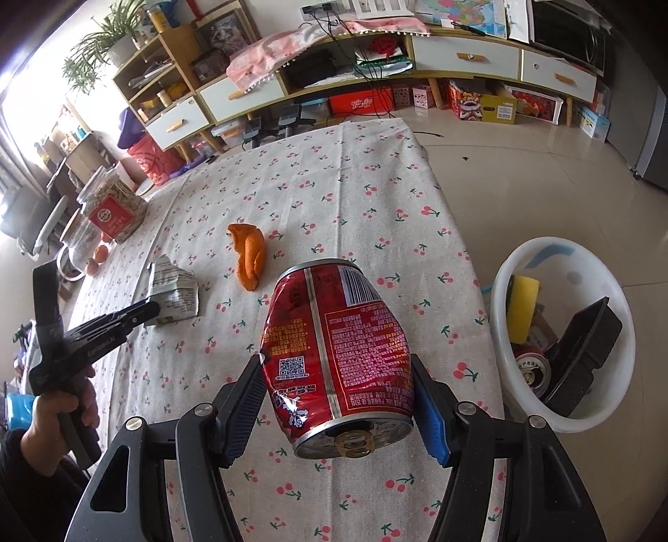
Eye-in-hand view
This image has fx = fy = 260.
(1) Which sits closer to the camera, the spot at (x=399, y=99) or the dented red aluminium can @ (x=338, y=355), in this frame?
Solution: The dented red aluminium can @ (x=338, y=355)
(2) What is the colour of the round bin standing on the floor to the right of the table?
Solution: White
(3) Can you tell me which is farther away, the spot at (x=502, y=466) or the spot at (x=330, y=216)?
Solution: The spot at (x=330, y=216)
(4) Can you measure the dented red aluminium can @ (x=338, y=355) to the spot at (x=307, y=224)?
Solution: 7.4 inches
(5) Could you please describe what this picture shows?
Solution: A gripper holds a dented red drink can upside down above a table covered with a cherry-patterned cloth, while a hand holds another black gripper at the left and a bin, drawers and household items are visible around the room.
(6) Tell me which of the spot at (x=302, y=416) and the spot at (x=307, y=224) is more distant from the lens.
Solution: The spot at (x=307, y=224)
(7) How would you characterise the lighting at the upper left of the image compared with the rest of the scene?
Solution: Very bright and overexposed
